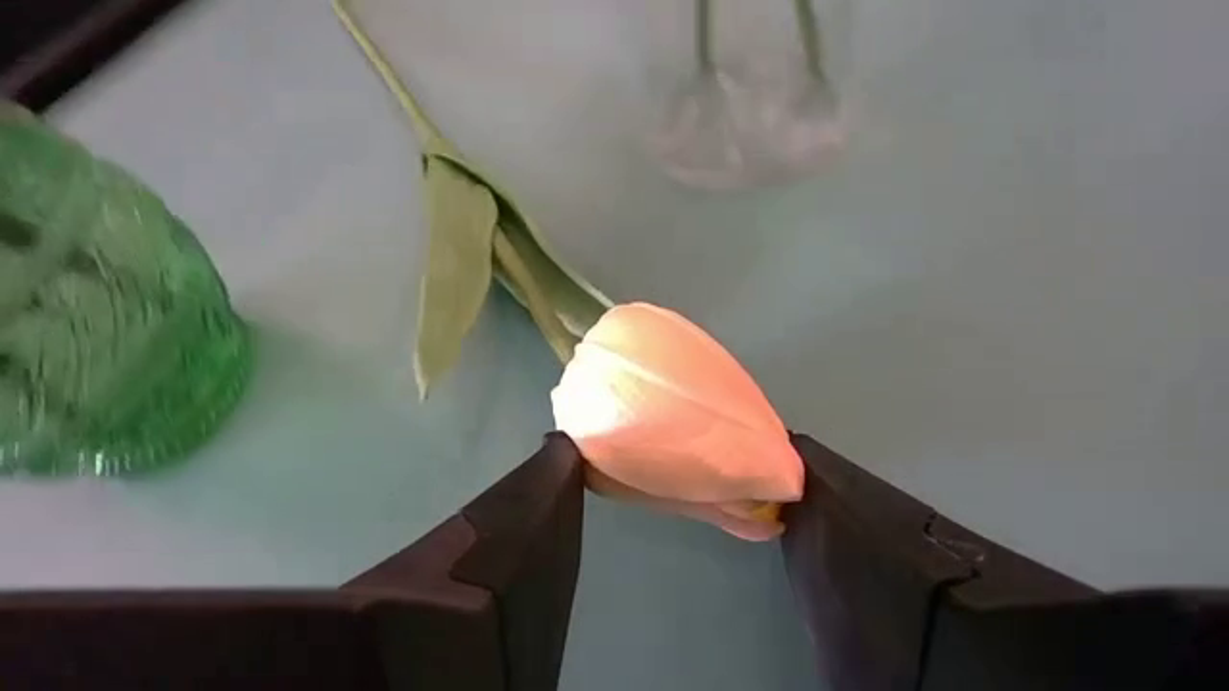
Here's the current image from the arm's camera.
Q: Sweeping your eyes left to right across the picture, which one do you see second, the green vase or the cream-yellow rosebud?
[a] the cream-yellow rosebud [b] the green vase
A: a
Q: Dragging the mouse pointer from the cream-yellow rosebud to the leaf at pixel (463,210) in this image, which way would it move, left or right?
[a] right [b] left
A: b
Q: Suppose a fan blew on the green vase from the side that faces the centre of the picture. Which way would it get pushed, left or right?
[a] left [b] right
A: a
